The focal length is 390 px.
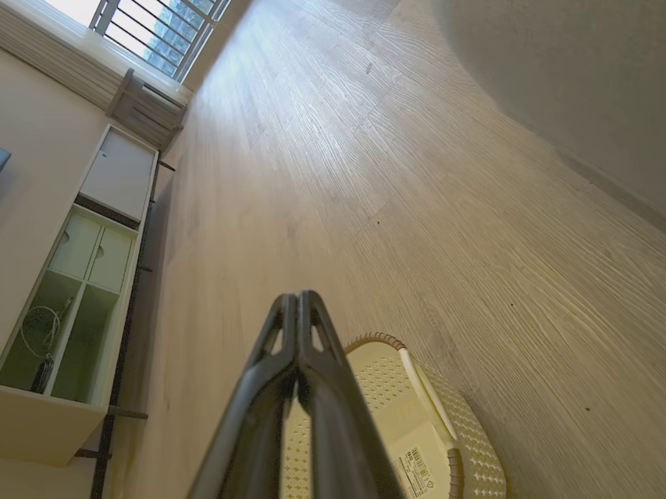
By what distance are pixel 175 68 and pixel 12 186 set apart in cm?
219.3

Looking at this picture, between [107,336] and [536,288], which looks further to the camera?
[107,336]

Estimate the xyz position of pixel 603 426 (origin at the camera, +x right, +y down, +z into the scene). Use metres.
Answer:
(0.273, 0.180, 0.418)

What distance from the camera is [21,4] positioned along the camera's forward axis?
9.450ft

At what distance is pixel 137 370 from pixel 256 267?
0.905 metres

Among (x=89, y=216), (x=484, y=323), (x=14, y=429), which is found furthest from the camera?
(x=89, y=216)

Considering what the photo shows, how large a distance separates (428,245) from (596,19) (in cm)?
46.5

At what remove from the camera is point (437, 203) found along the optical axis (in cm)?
71.0

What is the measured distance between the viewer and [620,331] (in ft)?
1.446

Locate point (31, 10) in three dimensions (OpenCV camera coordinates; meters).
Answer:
(-2.552, -2.039, 2.929)

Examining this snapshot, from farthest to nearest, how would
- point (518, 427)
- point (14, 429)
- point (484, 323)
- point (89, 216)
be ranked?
point (89, 216)
point (14, 429)
point (484, 323)
point (518, 427)

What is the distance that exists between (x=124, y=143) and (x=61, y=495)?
1986 mm

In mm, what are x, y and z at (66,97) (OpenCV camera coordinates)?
(-2243, -1289, 3001)

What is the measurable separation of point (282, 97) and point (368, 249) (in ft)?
3.456

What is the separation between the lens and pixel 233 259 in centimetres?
130.1

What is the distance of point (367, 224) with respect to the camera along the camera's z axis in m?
0.833

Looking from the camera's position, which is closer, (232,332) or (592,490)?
(592,490)

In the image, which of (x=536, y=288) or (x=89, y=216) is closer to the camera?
(x=536, y=288)

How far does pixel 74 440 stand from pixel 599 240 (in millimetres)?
1511

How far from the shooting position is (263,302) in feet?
3.377

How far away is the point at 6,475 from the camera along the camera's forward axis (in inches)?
46.51

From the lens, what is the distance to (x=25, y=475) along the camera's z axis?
121.6 centimetres

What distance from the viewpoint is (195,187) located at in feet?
6.774
